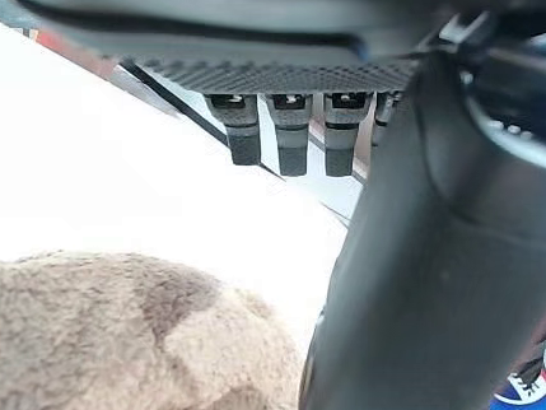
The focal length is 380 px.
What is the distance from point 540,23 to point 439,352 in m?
0.06

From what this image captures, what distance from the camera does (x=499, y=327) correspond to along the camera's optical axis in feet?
0.20

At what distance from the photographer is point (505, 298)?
59 mm

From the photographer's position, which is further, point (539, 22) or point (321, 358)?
point (321, 358)

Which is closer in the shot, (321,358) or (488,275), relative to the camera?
(488,275)

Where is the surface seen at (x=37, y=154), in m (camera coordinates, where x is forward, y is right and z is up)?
(0.214, -0.123, 0.027)

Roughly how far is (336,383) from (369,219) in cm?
3.8

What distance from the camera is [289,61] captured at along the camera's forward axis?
0.07m

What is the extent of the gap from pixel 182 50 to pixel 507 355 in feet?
0.26

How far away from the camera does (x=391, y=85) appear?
78 mm

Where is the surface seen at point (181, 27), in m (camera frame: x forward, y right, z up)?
(0.061, -0.014, 0.028)

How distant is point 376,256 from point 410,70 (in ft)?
0.12

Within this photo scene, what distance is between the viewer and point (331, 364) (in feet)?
0.28

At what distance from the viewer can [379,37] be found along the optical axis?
58 millimetres

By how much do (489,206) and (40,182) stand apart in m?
0.22

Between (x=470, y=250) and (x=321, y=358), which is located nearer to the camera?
(x=470, y=250)

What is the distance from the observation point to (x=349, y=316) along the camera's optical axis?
0.08 m

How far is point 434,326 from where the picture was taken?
66 mm

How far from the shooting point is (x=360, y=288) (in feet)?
0.23

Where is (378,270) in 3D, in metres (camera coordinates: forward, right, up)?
(0.066, 0.019, -0.011)
